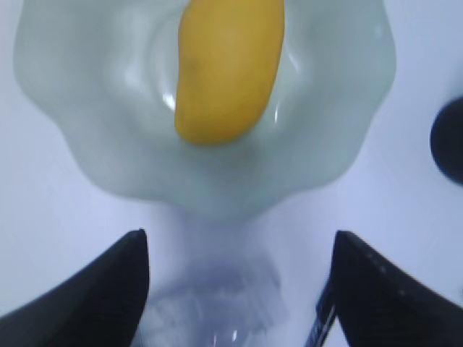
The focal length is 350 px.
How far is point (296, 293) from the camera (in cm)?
26.1
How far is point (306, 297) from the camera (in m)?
0.262
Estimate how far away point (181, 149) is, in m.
0.245
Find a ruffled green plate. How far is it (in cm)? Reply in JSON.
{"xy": [109, 166], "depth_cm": 24.1}
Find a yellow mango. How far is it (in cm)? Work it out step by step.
Pixel: (228, 65)
Edges: (178, 70), (277, 74)
Size in pixels = √((277 − 178)² + (74 − 70)²) = 99 px
Real size ≈ 5.7 cm
Distance from the camera = focal length × real size / size in pixels = 350 × 5.7 / 99 = 20.2 cm
